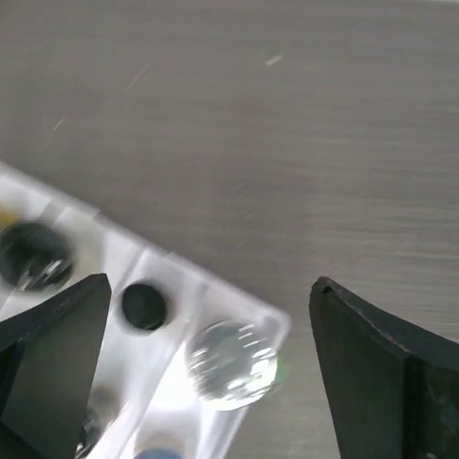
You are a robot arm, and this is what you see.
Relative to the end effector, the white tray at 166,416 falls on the left.
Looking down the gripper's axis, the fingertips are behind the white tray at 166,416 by 0.042 metres.
